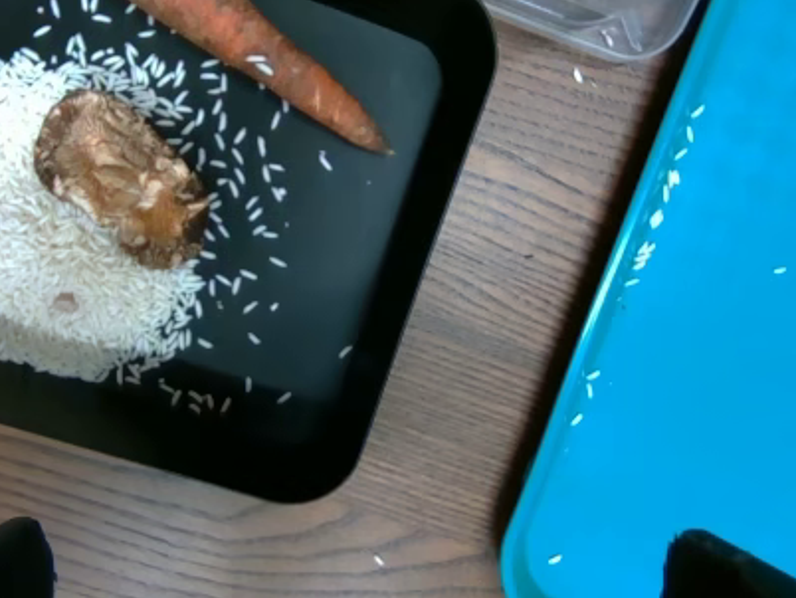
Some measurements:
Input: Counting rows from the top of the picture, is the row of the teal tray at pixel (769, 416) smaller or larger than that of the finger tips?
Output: The row number is smaller for the teal tray at pixel (769, 416).
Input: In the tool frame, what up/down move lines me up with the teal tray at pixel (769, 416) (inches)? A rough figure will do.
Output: In the gripper's own frame, the vertical correction needed to align with the teal tray at pixel (769, 416) is 3 inches down.
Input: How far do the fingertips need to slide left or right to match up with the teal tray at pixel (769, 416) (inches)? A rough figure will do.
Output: Looks like 7 inches right.
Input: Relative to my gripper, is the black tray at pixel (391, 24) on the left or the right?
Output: The black tray at pixel (391, 24)? right.
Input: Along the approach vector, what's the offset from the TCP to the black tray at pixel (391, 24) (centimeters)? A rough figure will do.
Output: The black tray at pixel (391, 24) is 19 centimeters ahead.
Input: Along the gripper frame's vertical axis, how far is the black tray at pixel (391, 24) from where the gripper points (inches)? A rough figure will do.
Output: In the gripper's frame, the vertical correction needed to align with the black tray at pixel (391, 24) is 3 inches up.
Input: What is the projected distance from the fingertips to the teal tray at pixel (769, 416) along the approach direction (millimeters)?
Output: Still 165 millimeters.
